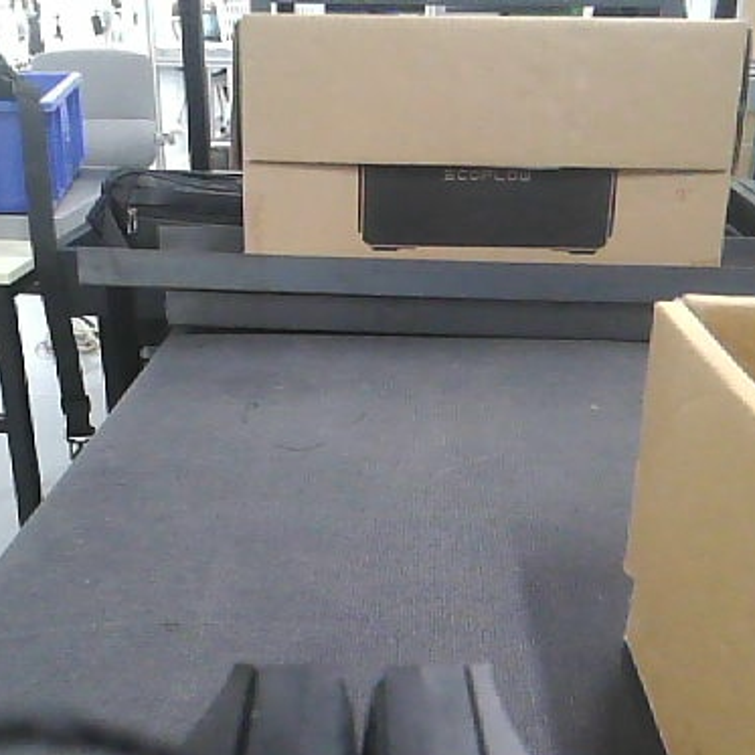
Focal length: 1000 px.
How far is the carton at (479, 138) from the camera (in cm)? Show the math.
Real span ≈ 45.7 cm
Endpoints: (244, 134), (735, 143)
Apparent span = √((735 - 244)² + (143 - 134)²) = 491 px
Distance from the camera = focal length × real span / apparent span = 1000 × 45.7 / 491 = 93.1 cm
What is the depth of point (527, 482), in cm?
71.9
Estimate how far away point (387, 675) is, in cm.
9.8
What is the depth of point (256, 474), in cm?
73.2
